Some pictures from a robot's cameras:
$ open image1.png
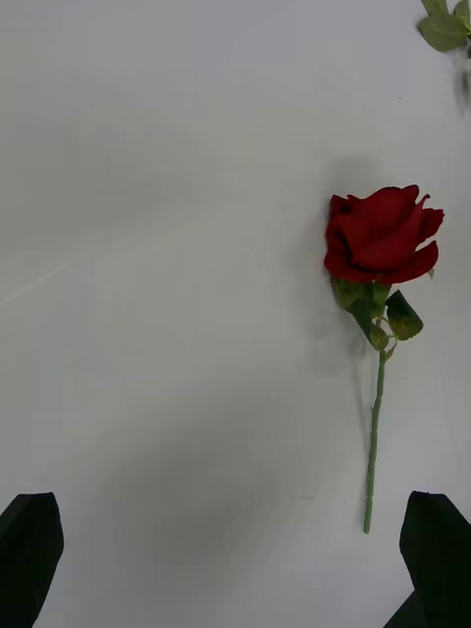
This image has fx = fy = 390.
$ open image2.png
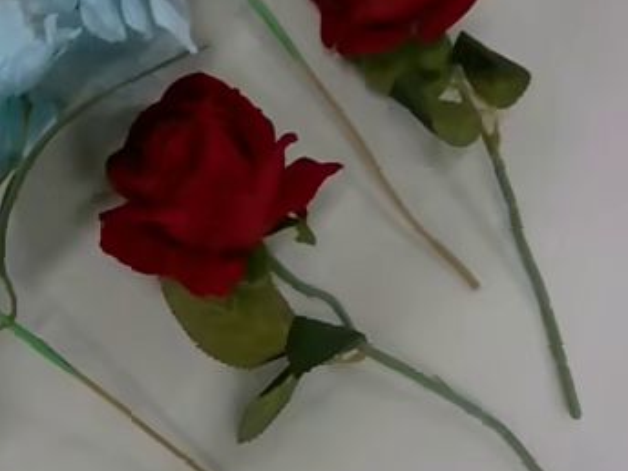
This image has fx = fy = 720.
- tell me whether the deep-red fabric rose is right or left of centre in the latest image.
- left
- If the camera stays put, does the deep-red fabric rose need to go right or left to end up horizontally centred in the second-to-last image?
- left
